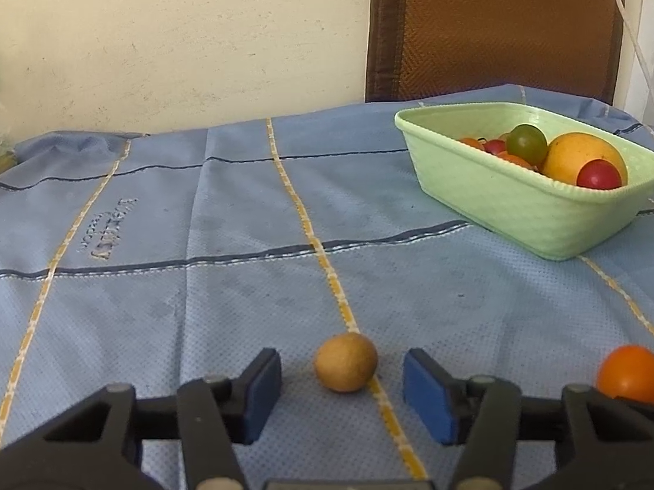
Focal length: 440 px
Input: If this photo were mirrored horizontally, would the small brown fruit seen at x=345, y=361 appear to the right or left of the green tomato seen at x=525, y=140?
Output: right
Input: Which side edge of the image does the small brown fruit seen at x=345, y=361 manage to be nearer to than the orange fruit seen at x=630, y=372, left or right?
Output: left
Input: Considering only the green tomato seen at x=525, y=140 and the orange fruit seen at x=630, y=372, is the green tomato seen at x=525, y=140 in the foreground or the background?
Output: the background
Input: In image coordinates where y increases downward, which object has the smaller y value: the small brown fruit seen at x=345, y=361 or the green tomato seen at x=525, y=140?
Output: the green tomato
